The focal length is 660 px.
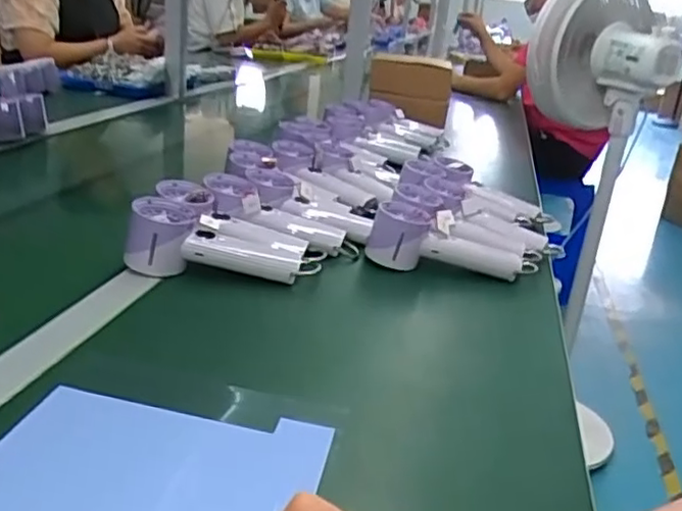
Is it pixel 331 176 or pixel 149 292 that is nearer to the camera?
pixel 149 292

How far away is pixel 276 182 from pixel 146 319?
29.6 centimetres

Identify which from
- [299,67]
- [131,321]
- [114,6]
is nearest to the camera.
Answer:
[131,321]

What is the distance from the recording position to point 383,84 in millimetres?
1556

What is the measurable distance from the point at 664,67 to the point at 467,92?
3.306ft

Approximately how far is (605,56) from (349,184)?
2.681 ft

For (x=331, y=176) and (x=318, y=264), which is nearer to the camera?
(x=318, y=264)

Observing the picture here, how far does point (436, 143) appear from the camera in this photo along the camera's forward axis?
4.540 ft

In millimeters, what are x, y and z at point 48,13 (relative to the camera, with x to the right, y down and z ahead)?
(-784, -648, 1773)

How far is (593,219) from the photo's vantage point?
4.639 ft

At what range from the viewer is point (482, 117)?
2208mm

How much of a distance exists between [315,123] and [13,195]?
50.4cm

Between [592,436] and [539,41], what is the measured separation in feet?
3.106

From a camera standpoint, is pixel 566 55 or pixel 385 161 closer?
pixel 385 161

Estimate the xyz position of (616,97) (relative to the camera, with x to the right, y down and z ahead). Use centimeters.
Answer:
(58.9, -33.9, 142.7)

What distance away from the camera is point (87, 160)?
1.688 meters

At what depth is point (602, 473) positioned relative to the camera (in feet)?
5.249

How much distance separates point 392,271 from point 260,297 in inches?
6.36

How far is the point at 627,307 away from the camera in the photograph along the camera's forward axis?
252.4 cm

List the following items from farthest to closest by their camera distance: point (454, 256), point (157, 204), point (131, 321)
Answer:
point (454, 256) > point (157, 204) > point (131, 321)

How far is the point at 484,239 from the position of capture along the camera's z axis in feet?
2.621

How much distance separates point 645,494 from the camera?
159.0cm

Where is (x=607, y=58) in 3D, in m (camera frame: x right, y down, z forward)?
(0.577, -0.426, 1.441)
